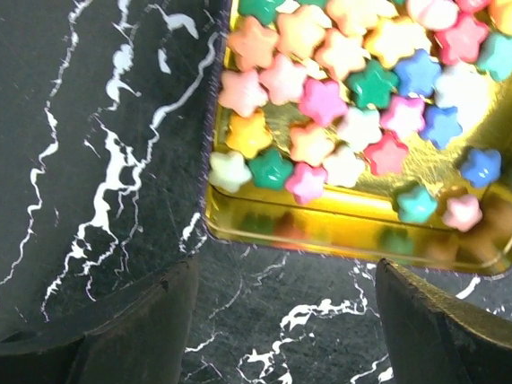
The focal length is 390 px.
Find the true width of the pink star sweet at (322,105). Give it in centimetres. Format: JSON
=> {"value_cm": 2.3}
